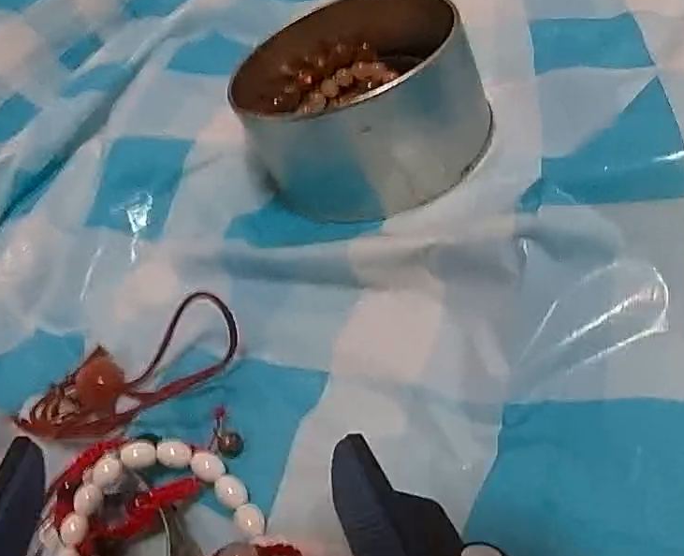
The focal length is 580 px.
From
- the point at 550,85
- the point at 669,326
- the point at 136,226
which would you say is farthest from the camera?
the point at 136,226

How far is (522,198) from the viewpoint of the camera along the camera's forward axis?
165 mm

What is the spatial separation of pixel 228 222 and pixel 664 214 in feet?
0.508

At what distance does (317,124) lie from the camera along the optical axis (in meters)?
0.185

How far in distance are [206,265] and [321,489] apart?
10.9 cm

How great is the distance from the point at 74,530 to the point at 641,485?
0.146m

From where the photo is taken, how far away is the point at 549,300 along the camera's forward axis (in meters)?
0.153

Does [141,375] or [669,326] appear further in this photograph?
[141,375]

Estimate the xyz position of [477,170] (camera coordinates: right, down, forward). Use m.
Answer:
(0.052, -0.039, 0.208)

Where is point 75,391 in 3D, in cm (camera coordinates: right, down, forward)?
(-9.3, 4.1, 18.5)

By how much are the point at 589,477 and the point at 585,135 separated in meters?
0.125

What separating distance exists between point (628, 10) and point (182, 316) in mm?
261

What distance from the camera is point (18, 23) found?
39.9 centimetres

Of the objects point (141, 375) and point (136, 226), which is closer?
point (141, 375)

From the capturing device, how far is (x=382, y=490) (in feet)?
0.326

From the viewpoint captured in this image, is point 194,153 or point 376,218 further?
point 194,153

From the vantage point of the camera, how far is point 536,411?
0.468ft

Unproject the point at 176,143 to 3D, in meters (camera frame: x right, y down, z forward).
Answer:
(-0.078, -0.066, 0.265)

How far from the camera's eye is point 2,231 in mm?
299

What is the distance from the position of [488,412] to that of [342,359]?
0.162 feet

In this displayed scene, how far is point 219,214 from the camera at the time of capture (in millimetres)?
228

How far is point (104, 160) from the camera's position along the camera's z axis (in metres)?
0.282

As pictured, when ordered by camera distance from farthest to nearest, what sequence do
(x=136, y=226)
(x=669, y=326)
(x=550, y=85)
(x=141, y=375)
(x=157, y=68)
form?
(x=157, y=68) → (x=136, y=226) → (x=550, y=85) → (x=141, y=375) → (x=669, y=326)
